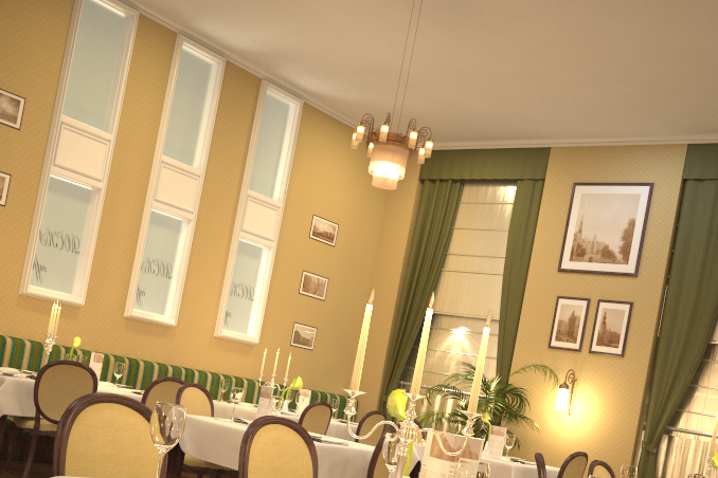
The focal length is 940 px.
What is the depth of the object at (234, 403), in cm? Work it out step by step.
Opposite edges: (235, 387), (232, 421)
True span ≈ 22.9 cm
Span in pixels = sqrt((235 - 232)^2 + (421 - 387)^2) = 34 px
Distance from the camera = focal length * true span / span in pixels = 940 * 22.9 / 34 = 633.1 cm
